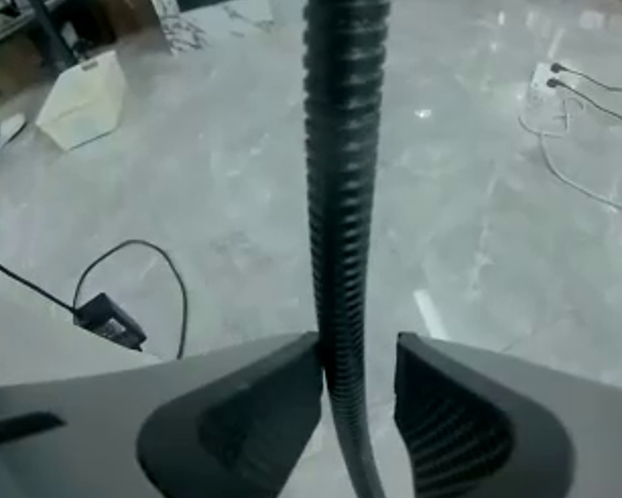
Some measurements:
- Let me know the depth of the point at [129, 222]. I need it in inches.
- It's 29.5 in away.
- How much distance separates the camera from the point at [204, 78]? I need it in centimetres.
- Somewhere near 100.0 cm.
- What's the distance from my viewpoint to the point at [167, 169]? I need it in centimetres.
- That's 81.0 cm.
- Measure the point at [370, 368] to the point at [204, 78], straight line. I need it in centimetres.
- They're about 106.6 cm apart.
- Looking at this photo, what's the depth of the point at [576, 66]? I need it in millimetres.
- Approximately 809 mm.
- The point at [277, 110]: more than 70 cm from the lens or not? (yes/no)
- Yes
